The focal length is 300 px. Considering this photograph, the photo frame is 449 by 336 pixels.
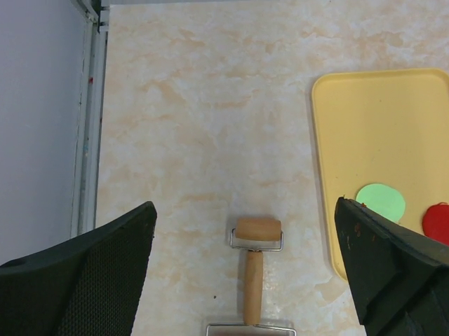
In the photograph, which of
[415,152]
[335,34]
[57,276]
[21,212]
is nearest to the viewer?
[57,276]

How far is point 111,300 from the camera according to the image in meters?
0.100

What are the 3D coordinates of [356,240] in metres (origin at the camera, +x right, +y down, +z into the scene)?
(0.054, 0.030, 0.119)

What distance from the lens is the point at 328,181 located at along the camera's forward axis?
425 mm

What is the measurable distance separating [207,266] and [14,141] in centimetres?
28.2

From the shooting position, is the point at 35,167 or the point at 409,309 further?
the point at 35,167

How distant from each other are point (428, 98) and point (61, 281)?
0.522 m

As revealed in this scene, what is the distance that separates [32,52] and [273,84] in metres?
0.328

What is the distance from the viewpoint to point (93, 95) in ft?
1.614

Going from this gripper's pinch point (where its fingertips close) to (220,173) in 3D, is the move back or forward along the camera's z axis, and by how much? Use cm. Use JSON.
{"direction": "forward", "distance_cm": 29.4}

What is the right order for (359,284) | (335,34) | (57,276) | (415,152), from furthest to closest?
(335,34) > (415,152) > (359,284) > (57,276)

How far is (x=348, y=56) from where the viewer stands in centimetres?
46.3

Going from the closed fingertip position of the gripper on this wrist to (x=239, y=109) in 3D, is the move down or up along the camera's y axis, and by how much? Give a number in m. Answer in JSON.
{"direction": "up", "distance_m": 0.108}

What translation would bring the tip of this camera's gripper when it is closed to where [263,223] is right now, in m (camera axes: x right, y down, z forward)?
(0.040, 0.053, 0.249)

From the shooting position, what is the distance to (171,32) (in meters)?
0.497

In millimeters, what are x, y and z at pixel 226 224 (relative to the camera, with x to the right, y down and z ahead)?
(4, 79, 428)

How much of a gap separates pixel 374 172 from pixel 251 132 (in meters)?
0.189

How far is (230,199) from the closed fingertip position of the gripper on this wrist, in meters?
0.287

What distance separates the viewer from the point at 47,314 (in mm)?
70

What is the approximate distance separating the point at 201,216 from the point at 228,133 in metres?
0.128

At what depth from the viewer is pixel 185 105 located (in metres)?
0.469

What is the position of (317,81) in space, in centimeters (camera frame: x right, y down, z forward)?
(14.3, -13.3, 45.3)

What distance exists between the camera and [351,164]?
42.7 cm

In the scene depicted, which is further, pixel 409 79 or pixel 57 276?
pixel 409 79

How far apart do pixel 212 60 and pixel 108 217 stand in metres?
0.284

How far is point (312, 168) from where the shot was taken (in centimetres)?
43.3

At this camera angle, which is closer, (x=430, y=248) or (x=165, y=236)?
(x=430, y=248)
